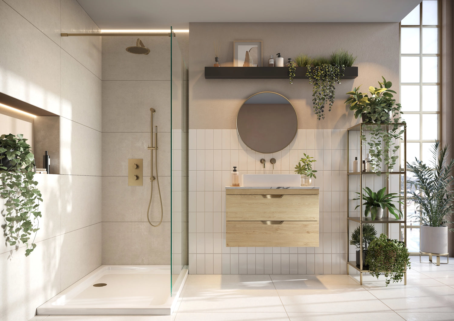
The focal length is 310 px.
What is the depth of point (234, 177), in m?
3.18
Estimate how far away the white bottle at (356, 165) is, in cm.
316.0
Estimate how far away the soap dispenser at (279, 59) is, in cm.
326.6
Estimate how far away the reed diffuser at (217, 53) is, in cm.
338.9
